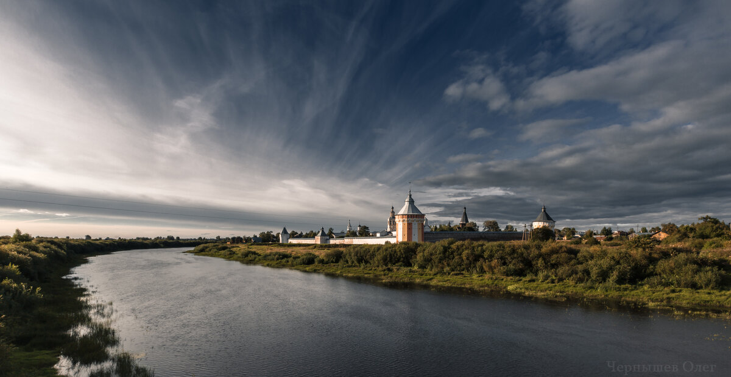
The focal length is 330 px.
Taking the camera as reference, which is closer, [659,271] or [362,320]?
[362,320]

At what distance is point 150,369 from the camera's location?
11.8 meters

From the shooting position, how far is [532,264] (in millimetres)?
31875

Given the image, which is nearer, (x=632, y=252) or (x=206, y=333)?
(x=206, y=333)

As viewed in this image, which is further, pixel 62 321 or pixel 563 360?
pixel 62 321

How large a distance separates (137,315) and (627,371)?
80.6 feet

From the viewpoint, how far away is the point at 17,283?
63.1 ft

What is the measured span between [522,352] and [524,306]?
9.57 meters

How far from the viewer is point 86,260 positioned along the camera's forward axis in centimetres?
6531

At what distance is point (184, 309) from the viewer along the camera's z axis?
2217 cm

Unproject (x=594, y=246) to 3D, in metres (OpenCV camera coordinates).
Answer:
(22.85, 5.84, 32.94)

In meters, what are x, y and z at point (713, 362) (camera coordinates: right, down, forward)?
(13.24, 6.64, 12.56)

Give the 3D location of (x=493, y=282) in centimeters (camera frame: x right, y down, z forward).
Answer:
(1182, 875, 3055)

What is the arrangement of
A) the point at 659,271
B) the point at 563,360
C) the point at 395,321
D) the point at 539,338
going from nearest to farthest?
1. the point at 563,360
2. the point at 539,338
3. the point at 395,321
4. the point at 659,271

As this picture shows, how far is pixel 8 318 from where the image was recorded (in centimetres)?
1382

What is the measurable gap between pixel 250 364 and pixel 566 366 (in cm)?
1205

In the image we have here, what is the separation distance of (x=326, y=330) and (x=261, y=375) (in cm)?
594

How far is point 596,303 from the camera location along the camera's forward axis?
75.2ft

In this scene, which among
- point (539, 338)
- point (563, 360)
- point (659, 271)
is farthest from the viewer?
point (659, 271)

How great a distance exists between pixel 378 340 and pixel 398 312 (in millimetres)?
6004

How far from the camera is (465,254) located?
1422 inches

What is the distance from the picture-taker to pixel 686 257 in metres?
24.7

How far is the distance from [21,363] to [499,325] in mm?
20169
